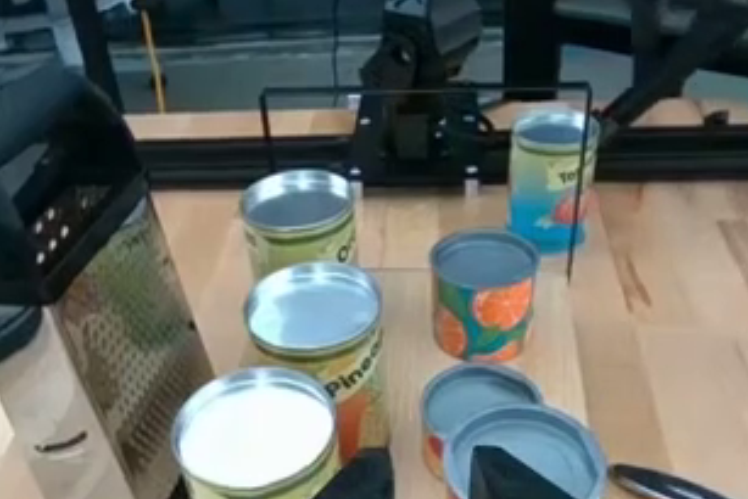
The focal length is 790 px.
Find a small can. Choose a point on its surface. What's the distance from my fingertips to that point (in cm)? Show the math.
Where the fingertips would meet: pixel (425, 477), depth ≈ 11.0 cm
Small can: pixel (483, 261), depth ≈ 47.3 cm
Ahead = object depth − fingertip depth = 47.3 − 11.0 = 36.3 cm
Right of the fingertips ≈ 6.8 cm
Down from the fingertips ≈ -6.5 cm
Total distance = √(ahead² + right² + down²) = √(36.3² + 6.8² + (-6.5)²) = 37.5 cm
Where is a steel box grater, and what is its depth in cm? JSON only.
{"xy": [49, 259], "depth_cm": 35.0}
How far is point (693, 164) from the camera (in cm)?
72.2
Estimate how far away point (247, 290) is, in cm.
64.1
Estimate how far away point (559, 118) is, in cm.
61.9
